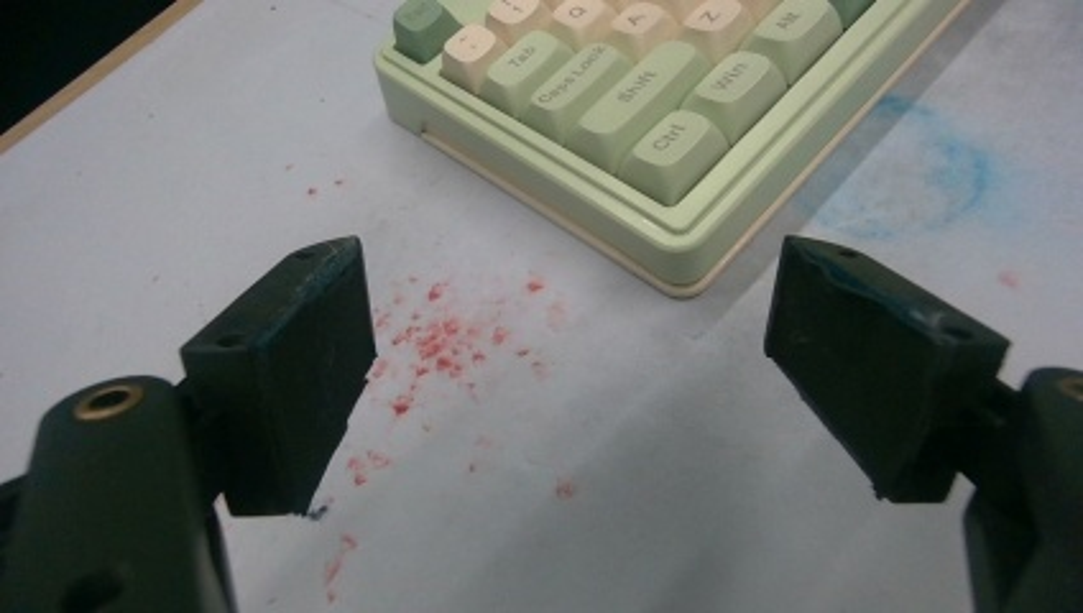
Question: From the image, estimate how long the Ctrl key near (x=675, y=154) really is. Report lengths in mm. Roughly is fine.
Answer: 23 millimeters

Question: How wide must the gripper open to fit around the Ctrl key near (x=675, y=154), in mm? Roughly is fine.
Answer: 16 millimeters

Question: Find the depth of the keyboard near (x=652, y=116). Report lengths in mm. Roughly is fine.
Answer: 141 millimeters

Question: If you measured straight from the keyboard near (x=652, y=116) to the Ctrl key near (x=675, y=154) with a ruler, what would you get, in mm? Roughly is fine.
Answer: 17 millimeters

